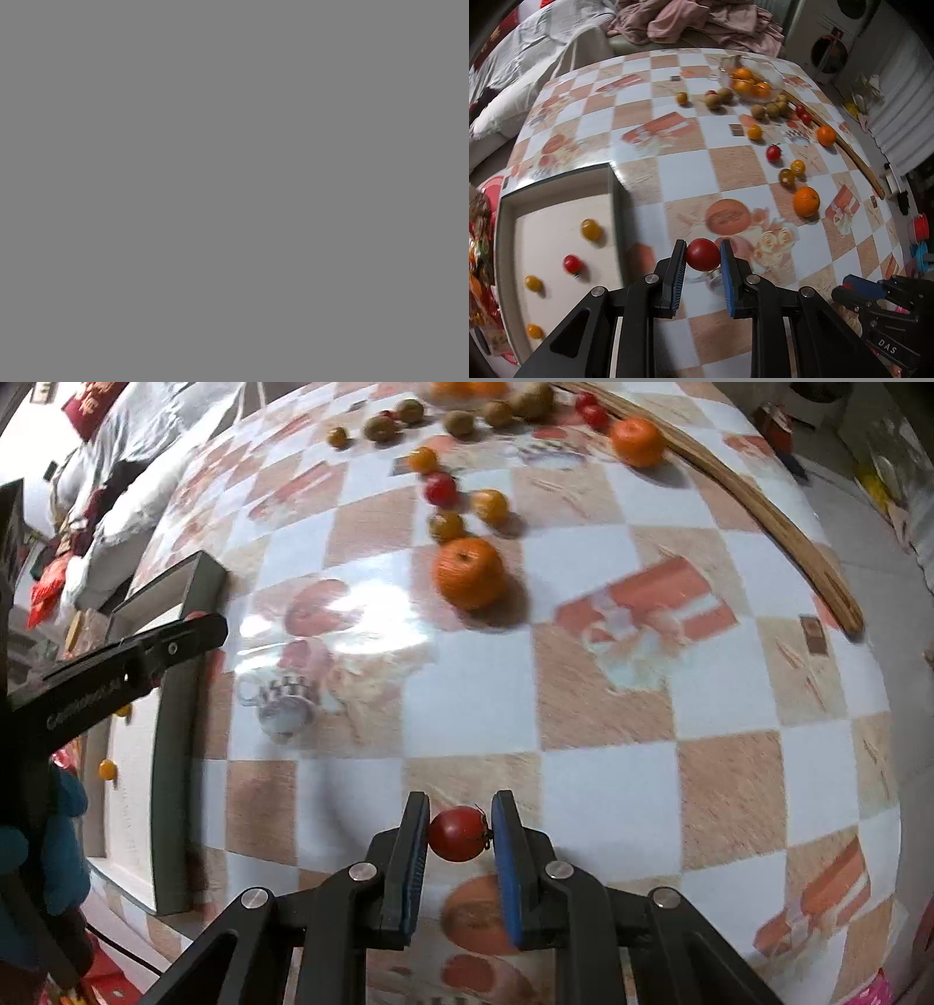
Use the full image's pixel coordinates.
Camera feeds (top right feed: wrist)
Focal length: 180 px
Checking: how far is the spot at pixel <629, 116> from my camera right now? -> 24.1 cm, roughly.
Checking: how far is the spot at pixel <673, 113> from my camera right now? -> 25.0 cm, roughly.
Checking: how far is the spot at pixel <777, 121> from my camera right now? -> 27.1 cm, roughly.
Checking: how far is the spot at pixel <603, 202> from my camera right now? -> 18.5 cm, roughly.
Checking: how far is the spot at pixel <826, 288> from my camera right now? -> 17.0 cm, roughly.
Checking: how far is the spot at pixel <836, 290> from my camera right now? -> 12.8 cm, roughly.
